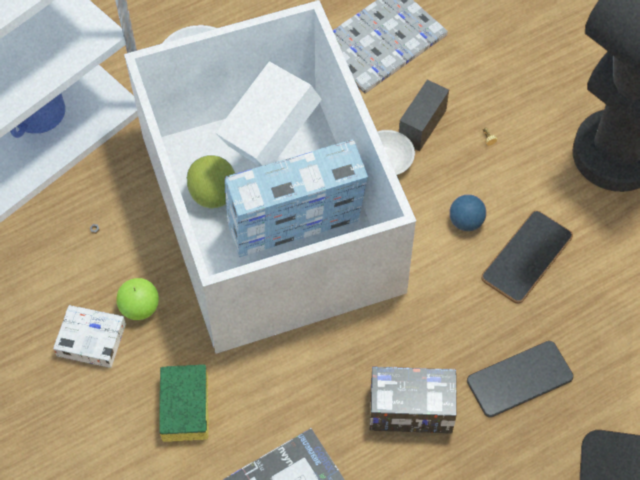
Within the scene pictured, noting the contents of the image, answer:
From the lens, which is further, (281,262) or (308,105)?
(308,105)

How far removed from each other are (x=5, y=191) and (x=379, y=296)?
0.605 m

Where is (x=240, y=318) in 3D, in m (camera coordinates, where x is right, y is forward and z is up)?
(-0.112, 1.838, -0.111)

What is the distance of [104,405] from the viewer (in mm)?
1873

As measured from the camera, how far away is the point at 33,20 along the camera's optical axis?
1955 mm

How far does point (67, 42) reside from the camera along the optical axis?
1935mm

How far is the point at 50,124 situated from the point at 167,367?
1.540 feet

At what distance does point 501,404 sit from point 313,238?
38.4 cm

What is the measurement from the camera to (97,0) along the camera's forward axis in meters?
2.228

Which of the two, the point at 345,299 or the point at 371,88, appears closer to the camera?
the point at 345,299

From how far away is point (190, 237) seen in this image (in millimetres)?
1753

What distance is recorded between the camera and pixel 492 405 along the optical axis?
1861mm

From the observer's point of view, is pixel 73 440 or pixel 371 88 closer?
pixel 73 440

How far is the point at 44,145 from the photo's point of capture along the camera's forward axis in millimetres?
2066

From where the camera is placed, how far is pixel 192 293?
6.425 feet

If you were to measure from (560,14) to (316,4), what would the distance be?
1.613 feet

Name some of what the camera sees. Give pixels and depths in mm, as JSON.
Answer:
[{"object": "sponge", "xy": [183, 403], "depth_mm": 1835}]

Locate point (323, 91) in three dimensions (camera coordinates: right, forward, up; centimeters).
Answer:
(0.6, 206.0, 23.5)
